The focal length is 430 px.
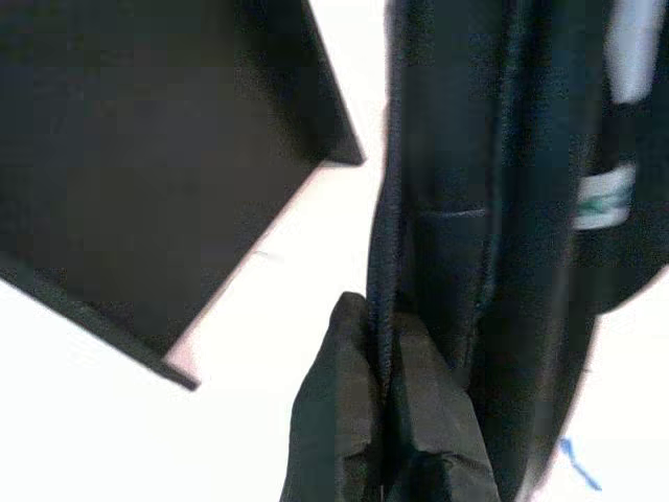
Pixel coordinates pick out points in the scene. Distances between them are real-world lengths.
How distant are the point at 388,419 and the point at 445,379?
1.3cm

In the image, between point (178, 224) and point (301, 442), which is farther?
point (178, 224)

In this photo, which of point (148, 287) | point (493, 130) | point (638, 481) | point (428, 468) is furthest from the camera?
point (148, 287)

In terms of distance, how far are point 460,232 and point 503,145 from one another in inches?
0.86

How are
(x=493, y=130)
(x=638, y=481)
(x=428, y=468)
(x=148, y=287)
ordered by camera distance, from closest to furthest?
(x=428, y=468)
(x=493, y=130)
(x=638, y=481)
(x=148, y=287)

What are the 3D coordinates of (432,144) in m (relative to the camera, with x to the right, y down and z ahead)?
(0.020, -0.021, 0.085)

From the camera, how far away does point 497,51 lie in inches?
3.30

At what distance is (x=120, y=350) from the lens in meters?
0.74

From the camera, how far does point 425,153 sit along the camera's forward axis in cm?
8.6

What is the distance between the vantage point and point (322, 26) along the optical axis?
950mm

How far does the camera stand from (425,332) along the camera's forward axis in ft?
0.27

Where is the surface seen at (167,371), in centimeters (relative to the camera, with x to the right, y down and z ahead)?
(-32.1, 24.0, 81.7)

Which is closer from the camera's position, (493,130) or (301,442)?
(301,442)

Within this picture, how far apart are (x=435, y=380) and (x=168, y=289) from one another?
86.7 cm

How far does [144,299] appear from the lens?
0.82 metres

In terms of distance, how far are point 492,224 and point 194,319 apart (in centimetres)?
90.9

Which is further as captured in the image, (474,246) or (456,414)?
(474,246)

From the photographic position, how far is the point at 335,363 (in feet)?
0.23

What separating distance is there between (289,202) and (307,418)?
1035 millimetres

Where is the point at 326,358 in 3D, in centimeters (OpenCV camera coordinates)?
(-0.1, 1.9, 7.3)

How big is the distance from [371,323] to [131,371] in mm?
821

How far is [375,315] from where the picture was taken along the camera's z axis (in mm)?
79

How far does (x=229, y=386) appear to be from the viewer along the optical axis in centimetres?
87.7
